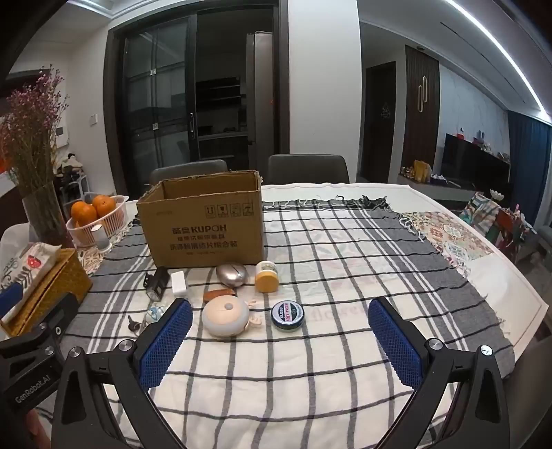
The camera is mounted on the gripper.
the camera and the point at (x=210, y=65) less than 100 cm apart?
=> no
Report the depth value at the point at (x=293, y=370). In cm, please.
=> 22.9 cm
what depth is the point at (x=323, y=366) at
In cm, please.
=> 23.2 cm
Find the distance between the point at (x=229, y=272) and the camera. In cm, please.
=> 35.2 cm
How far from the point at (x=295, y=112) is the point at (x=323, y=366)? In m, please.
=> 1.588 m
